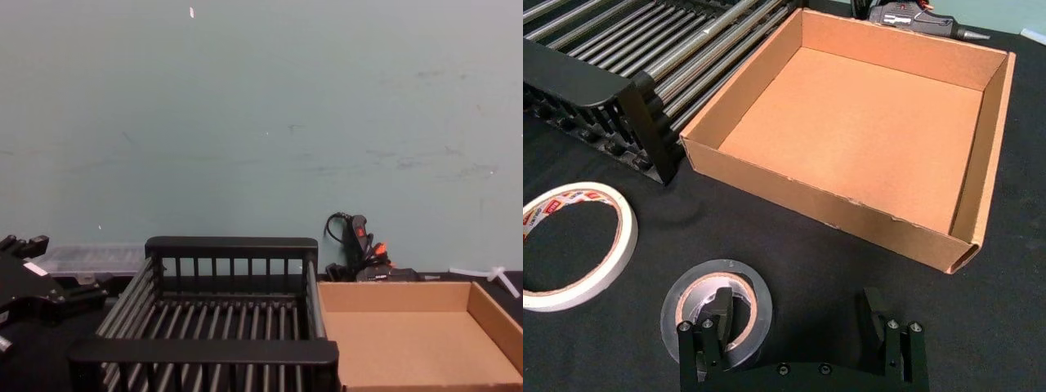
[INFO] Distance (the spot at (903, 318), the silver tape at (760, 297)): 85 mm.
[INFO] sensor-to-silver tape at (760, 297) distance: 185 mm.
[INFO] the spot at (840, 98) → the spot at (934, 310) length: 198 mm.
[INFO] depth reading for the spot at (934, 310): 189 mm.
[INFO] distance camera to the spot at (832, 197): 197 mm.
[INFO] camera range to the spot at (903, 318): 187 mm.
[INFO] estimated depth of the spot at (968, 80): 297 mm.
